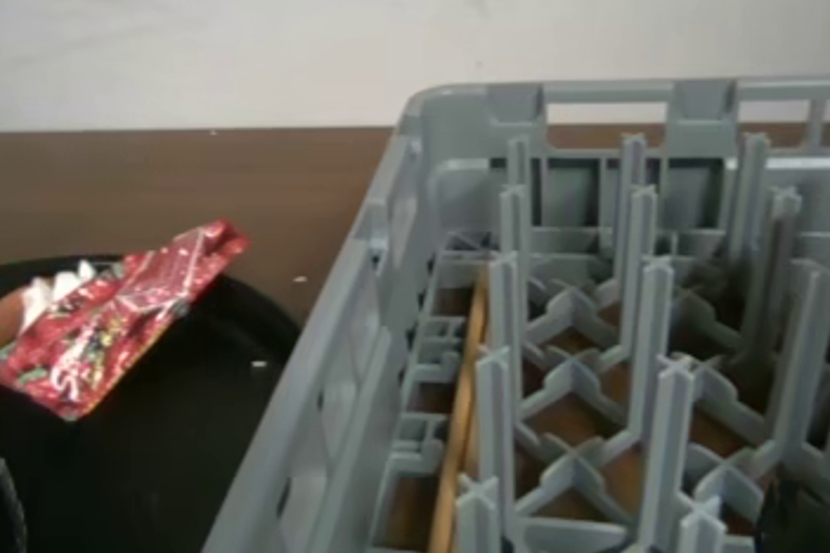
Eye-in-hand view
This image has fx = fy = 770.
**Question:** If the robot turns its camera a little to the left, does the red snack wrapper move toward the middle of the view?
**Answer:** Yes

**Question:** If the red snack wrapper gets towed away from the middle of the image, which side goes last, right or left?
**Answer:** Right

